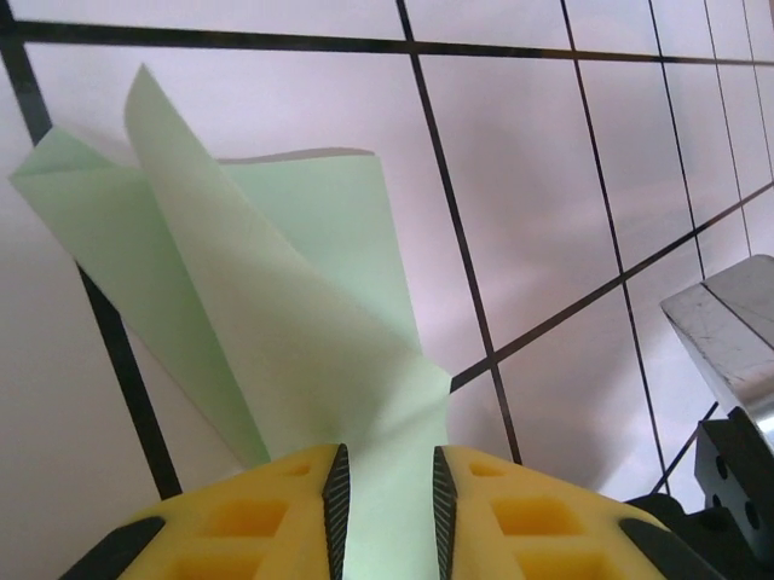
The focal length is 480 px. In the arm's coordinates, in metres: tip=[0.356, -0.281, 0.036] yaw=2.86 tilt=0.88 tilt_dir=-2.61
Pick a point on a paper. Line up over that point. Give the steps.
Paper: at (307, 319)
Where the gripper would land: (320, 447)
Gap right in the picture: about -0.006 m
Gap up in the picture: about 0.029 m
Picture right, in the arm's axes = (cos(yaw), sin(yaw)) = (cos(2.86), sin(2.86)) = (-0.961, 0.278)
Picture up, in the arm's axes = (-sin(yaw), cos(yaw)) = (-0.278, -0.961)
Move = gap right * picture right + gap up * picture up = -0.006 * (-0.961, 0.278) + 0.029 * (-0.278, -0.961) = (-0.002, -0.030) m
New position = tip + move = (0.356, -0.281) + (-0.002, -0.030) = (0.354, -0.311) m
Distance to move = sqrt((-0.002)^2 + (-0.030)^2) = 0.030 m
Lined up to begin with (within 0.02 m)? 0.030 >= 0.02, so no
